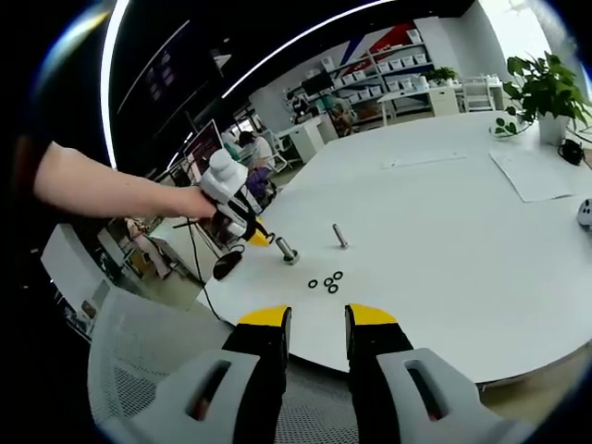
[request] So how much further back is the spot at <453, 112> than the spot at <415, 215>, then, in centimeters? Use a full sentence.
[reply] The depth gap between the spot at <415, 215> and the farther spot at <453, 112> is 170 cm.
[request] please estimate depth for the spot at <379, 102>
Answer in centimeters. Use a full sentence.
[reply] The camera is separated from the spot at <379, 102> by 279 cm.
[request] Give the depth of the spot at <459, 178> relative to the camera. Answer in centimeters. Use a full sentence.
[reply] Relative to the camera, the spot at <459, 178> sits at a depth of 37 cm.
